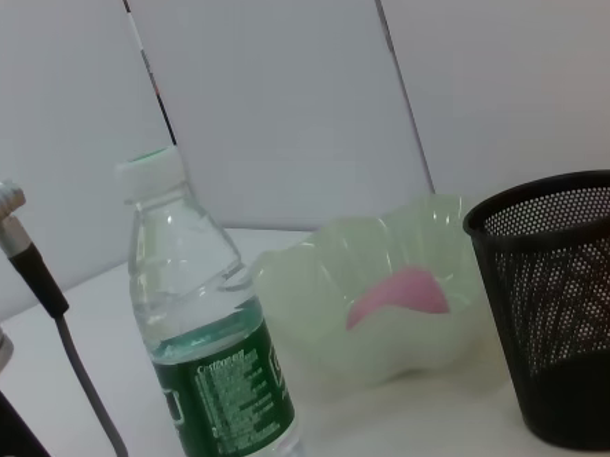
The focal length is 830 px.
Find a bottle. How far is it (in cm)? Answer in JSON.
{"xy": [196, 302], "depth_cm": 39.3}
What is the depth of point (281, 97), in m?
0.814
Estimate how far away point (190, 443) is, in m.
0.406
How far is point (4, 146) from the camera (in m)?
0.905
